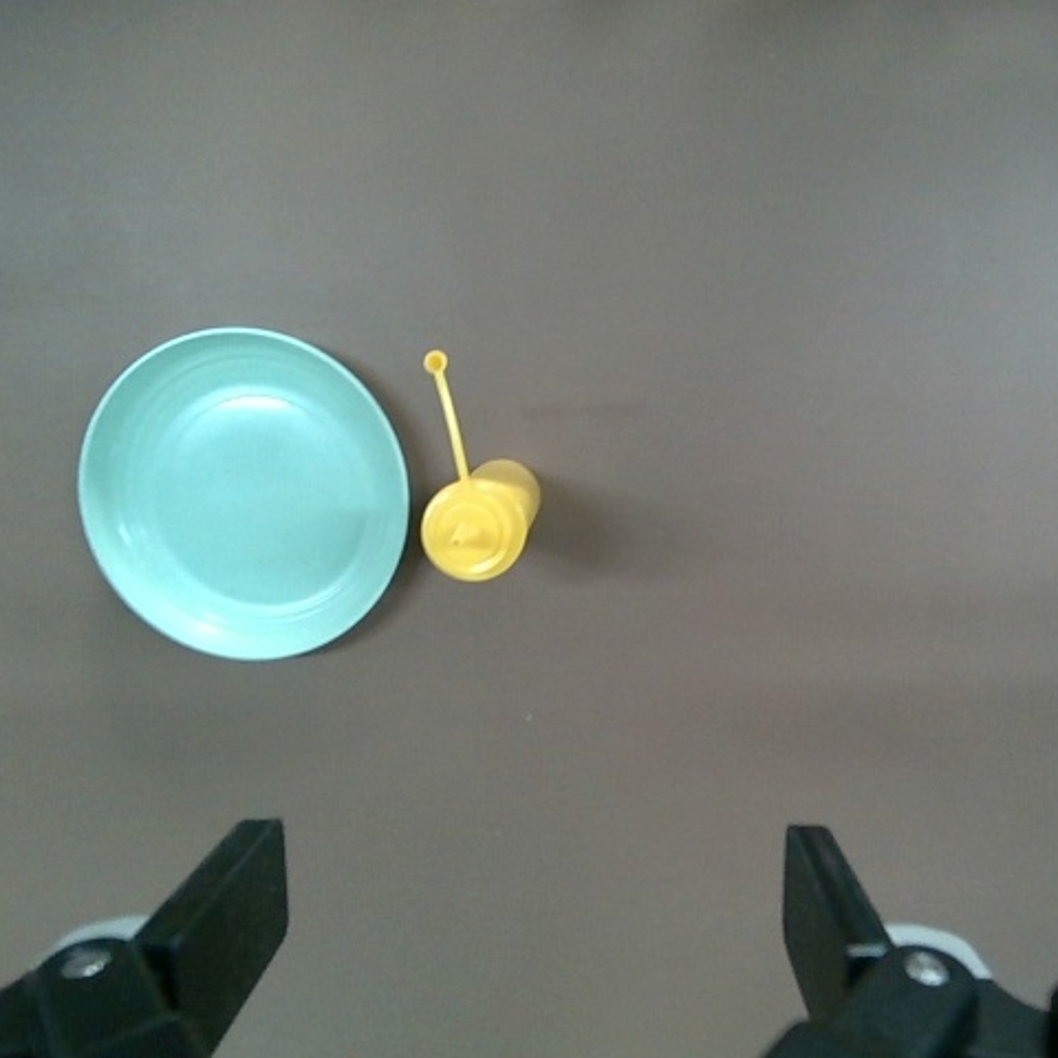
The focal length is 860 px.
0.3 m wide hole, the plate pass or not
Answer yes or no. Yes.
Depth of the plate from the viewer, in m? 0.524 m.
